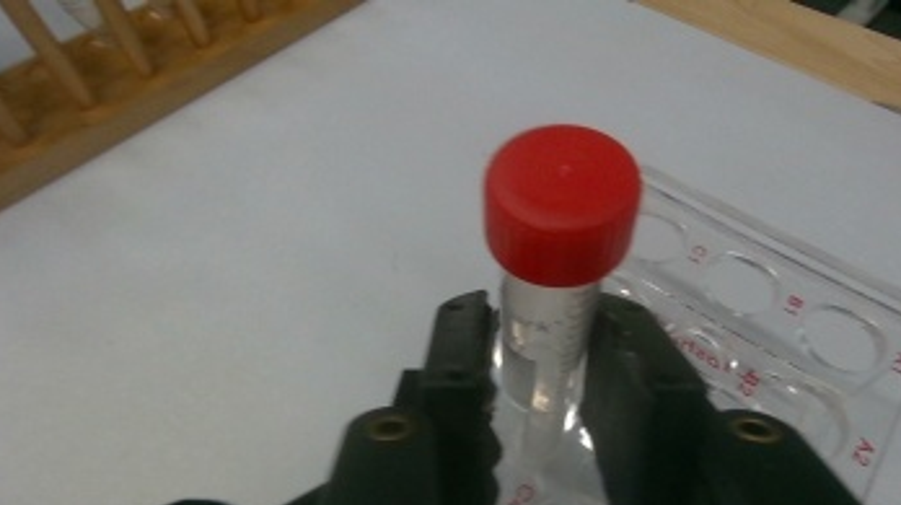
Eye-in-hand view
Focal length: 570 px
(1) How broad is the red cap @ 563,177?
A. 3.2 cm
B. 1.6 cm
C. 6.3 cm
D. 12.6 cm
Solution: B. 1.6 cm
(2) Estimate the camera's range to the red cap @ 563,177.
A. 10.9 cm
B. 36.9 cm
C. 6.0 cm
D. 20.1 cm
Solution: C. 6.0 cm
